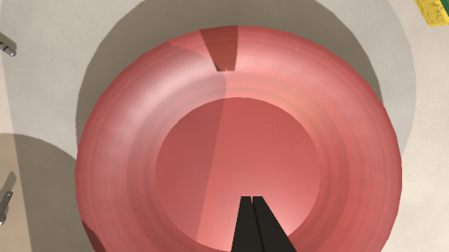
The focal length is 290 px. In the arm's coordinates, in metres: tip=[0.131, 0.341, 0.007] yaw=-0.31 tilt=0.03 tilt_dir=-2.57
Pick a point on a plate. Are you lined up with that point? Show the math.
Plate: at (226, 147)
Where the gripper would land: (244, 158)
Offset right in the image ~ -0.010 m
Offset up in the image ~ 0.006 m
Image right, in the arm's axes = (cos(yaw), sin(yaw)) = (cos(-0.31), sin(-0.31)) = (0.952, -0.305)
Image up, in the arm's axes = (-sin(yaw), cos(yaw)) = (0.305, 0.952)
Move = offset right * image right + offset up * image up = -0.010 * (0.952, -0.305) + 0.006 * (0.305, 0.952) = (-0.008, 0.009) m
New position = tip + move = (0.131, 0.341) + (-0.008, 0.009) = (0.123, 0.350) m
Distance to move = sqrt((-0.008)**2 + 0.009**2) = 0.012 m
Lined up (within 0.02 m)? 0.012 < 0.02, so yes
